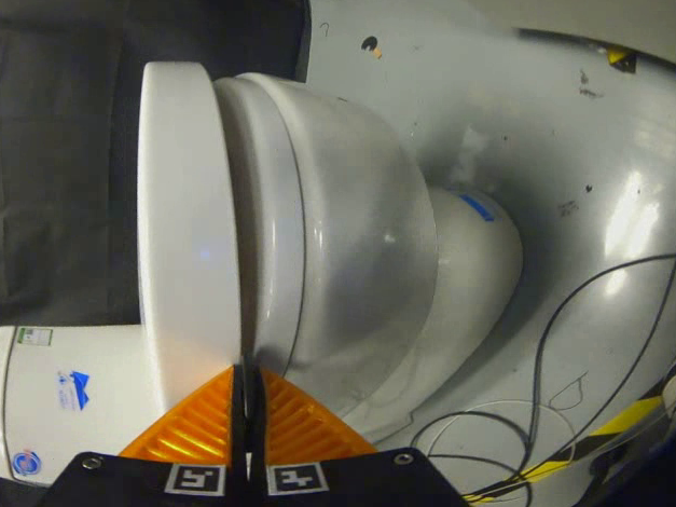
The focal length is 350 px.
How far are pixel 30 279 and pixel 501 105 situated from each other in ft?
4.244

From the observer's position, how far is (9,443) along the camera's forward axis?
22.5cm

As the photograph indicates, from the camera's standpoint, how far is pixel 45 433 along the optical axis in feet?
0.884

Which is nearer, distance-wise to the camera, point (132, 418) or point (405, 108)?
point (132, 418)

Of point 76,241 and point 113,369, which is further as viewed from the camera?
point 76,241

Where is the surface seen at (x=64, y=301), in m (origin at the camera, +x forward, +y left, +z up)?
(0.879, 0.860, -0.204)

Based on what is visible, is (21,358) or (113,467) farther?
(21,358)

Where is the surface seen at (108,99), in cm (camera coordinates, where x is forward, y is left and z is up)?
(70.7, 59.1, 47.0)

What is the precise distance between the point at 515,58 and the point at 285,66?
74.2 centimetres

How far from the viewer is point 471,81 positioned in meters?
0.470

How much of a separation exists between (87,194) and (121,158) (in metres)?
0.159

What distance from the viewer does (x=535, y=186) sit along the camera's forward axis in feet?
1.357

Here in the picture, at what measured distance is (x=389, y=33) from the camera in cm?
59.0

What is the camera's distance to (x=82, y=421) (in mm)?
308

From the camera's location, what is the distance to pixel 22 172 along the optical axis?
661 mm

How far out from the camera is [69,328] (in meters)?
0.415

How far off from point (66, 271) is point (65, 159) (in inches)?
15.95
